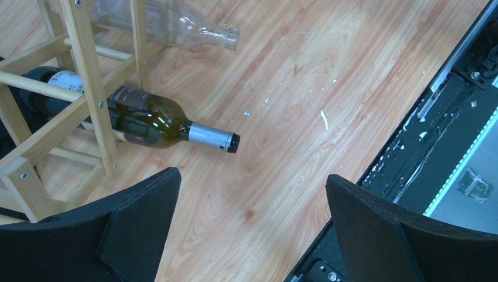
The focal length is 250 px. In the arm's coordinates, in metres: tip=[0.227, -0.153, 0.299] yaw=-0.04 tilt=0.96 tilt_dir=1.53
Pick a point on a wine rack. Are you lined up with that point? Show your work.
Wine rack: pixel (88, 76)
Going straight down, the gripper lands at: (252, 169)
Offset right in the image ≈ -0.164 m
Offset up in the image ≈ 0.089 m
Image right, in the arm's axes = (cos(yaw), sin(yaw)) = (cos(-0.04), sin(-0.04)) = (0.999, -0.040)
Image up, in the arm's axes = (-sin(yaw), cos(yaw)) = (0.040, 0.999)
Move = offset right × image right + offset up × image up = -0.164 × (0.999, -0.040) + 0.089 × (0.040, 0.999) = (-0.160, 0.095) m
New position = tip + move = (0.227, -0.153) + (-0.160, 0.095) = (0.067, -0.058) m
Length of the move = √((-0.160)² + 0.095²) = 0.186 m
Lined up (within 0.02 m)? 0.186 ≥ 0.02, so no
